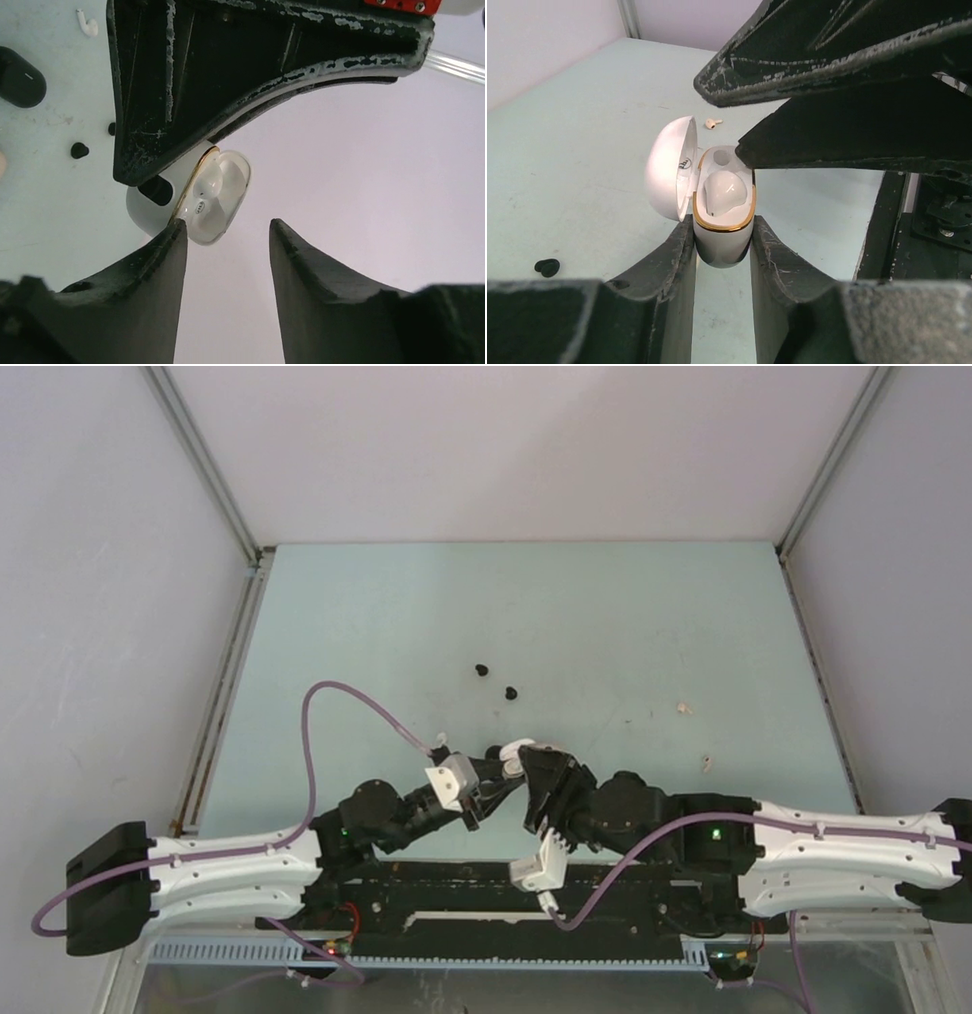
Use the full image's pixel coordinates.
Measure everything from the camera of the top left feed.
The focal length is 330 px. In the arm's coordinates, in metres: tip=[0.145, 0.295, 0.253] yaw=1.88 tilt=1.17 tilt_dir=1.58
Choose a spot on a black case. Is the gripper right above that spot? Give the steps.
Black case: at (10, 76)
Where the gripper would land: (200, 211)
Gap right in the picture ≈ 0.060 m, after correcting for the viewing angle (in raw pixels, the point is left of the landing spot)
Gap up in the picture ≈ -0.065 m, after correcting for the viewing angle (in raw pixels, the point is above the landing spot)
Picture right, in the arm's axes = (cos(yaw), sin(yaw)) = (cos(1.88), sin(1.88)) = (-0.304, 0.953)
Picture up, in the arm's axes = (-sin(yaw), cos(yaw)) = (-0.953, -0.304)
Move = gap right × picture right + gap up × picture up = 0.060 × (-0.304, 0.953) + (-0.065) × (-0.953, -0.304) = (0.044, 0.077) m
Target = tip + move = (0.145, 0.295) + (0.044, 0.077) = (0.189, 0.372) m
Length of the move = √(0.044² + 0.077²) = 0.089 m
Lined up (within 0.02 m)? 0.089 ≥ 0.02, so no
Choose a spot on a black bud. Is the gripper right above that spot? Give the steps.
Black bud: at (79, 150)
Where the gripper would land: (200, 211)
Gap right in the picture ≈ 0.070 m, after correcting for the viewing angle (in raw pixels, the point is left of the landing spot)
Gap up in the picture ≈ -0.220 m, after correcting for the viewing angle (in raw pixels, the point is above the landing spot)
Picture right, in the arm's axes = (cos(yaw), sin(yaw)) = (cos(1.88), sin(1.88)) = (-0.304, 0.953)
Picture up, in the arm's axes = (-sin(yaw), cos(yaw)) = (-0.953, -0.304)
Move = gap right × picture right + gap up × picture up = 0.070 × (-0.304, 0.953) + (-0.220) × (-0.953, -0.304) = (0.188, 0.134) m
Target = tip + move = (0.145, 0.295) + (0.188, 0.134) = (0.333, 0.429) m
Length of the move = √(0.188² + 0.134²) = 0.231 m
Lined up (within 0.02 m)? 0.231 ≥ 0.02, so no
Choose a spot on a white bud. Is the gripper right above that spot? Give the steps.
White bud: at (84, 22)
Where the gripper would land: (200, 211)
Gap right in the picture ≈ 0.172 m, after correcting for the viewing angle (in raw pixels, the point is left of the landing spot)
Gap up in the picture ≈ -0.108 m, after correcting for the viewing angle (in raw pixels, the point is above the landing spot)
Picture right, in the arm's axes = (cos(yaw), sin(yaw)) = (cos(1.88), sin(1.88)) = (-0.304, 0.953)
Picture up, in the arm's axes = (-sin(yaw), cos(yaw)) = (-0.953, -0.304)
Move = gap right × picture right + gap up × picture up = 0.172 × (-0.304, 0.953) + (-0.108) × (-0.953, -0.304) = (0.051, 0.197) m
Target = tip + move = (0.145, 0.295) + (0.051, 0.197) = (0.196, 0.492) m
Length of the move = √(0.051² + 0.197²) = 0.203 m
Lined up (within 0.02 m)? 0.203 ≥ 0.02, so no
